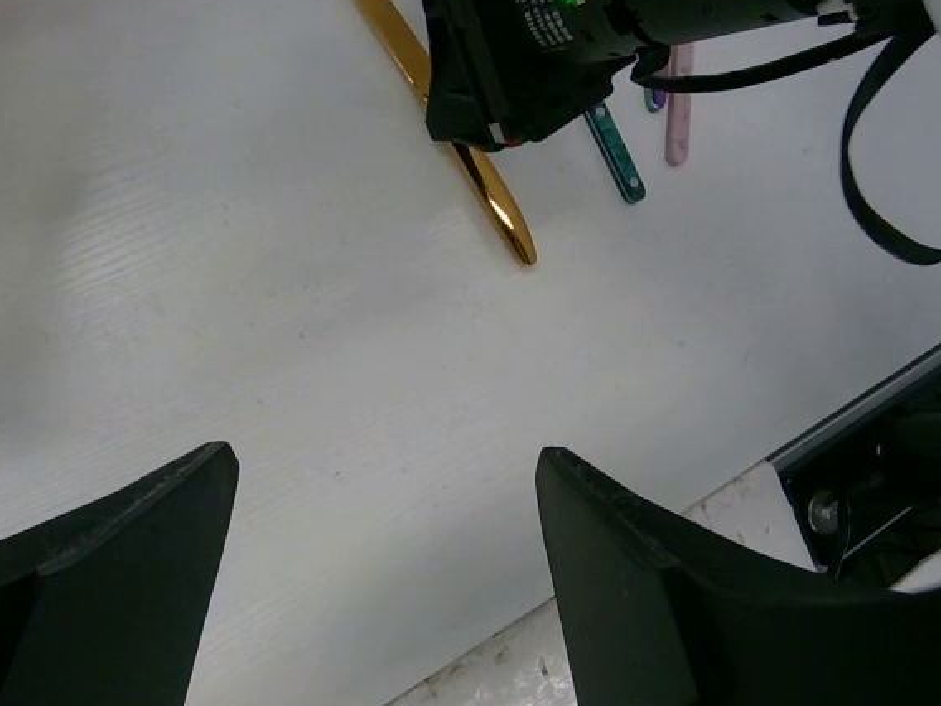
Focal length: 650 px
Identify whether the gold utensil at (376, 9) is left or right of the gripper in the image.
Left!

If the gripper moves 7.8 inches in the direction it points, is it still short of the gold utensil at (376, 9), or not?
yes

